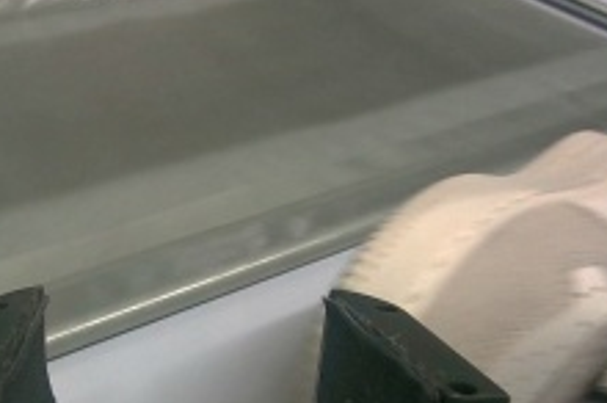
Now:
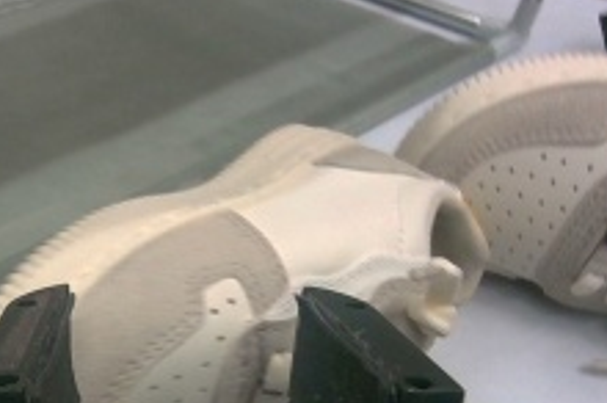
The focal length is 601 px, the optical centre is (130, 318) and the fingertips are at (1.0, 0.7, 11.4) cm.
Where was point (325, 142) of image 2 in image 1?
out of view
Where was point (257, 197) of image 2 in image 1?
[593, 193]
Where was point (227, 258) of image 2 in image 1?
[592, 245]
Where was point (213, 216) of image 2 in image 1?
[561, 204]
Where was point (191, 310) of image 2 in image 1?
[564, 289]
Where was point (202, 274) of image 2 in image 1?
[572, 256]
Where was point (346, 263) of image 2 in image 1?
out of view
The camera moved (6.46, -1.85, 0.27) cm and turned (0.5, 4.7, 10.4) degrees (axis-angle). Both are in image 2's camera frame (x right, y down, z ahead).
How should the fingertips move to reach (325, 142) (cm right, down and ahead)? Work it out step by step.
Match in image 1: out of view, so can't triangulate
Depth ≈ 17.5 cm
Right of the camera = (x − centre x) × depth ÷ focal length = (325 − 130) × 17.5 ÷ 601 = 5.7 cm
Down from the camera = (y − centre y) × depth ÷ focal length = (142 − 318) × 17.5 ÷ 601 = -5.1 cm
Offset = (right, down, depth) − fingertips = (5.7, -5.1, 17.5) − (1.0, 0.7, 11.4) = (4.7, -5.8, 6.1) cm
Between the fingers? no
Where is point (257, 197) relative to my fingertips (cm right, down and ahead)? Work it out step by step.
Match in image 1: (593, 193)
Lens distortion: small
Corrected for the turn = (593, 193) rotated by (-0.5, -4.7, -10.4) degrees = (491, 133)
Disparity in x = 491 − 257 = 234 px
Pixels from centre = 491 − 130 = 361 px
Depth = (focal length × move right − pixels from centre × move ahead) ÷ disparity = (601 × 6.46 − 361 × 0.27) ÷ 234 = (3882.46 − 97.47) ÷ 234 = 3784.99 ÷ 234 = 16.2 cm
Right of the camera = (x − centre x) × depth ÷ focal length = (257 − 130) × 16.2 ÷ 601 = 3.4 cm
Down from the camera = (y − centre y) × depth ÷ focal length = (197 − 318) × 16.2 ÷ 601 = -3.3 cm
Offset = (right, down, depth) − fingertips = (3.4, -3.3, 16.2) − (1.0, 0.7, 11.4) = (2.4, -4.0, 4.8) cm
Between the fingers? no
